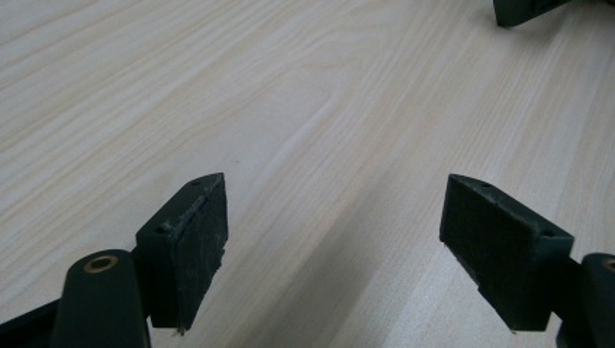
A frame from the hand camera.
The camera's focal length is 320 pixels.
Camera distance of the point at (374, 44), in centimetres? 18.8 centimetres
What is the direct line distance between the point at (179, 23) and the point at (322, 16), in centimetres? 8.4 centimetres
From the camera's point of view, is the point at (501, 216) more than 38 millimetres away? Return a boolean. true
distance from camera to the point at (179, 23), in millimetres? 175 millimetres
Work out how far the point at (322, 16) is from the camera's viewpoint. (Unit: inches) 7.6 inches
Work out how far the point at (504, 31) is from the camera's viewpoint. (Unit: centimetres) 20.9 centimetres
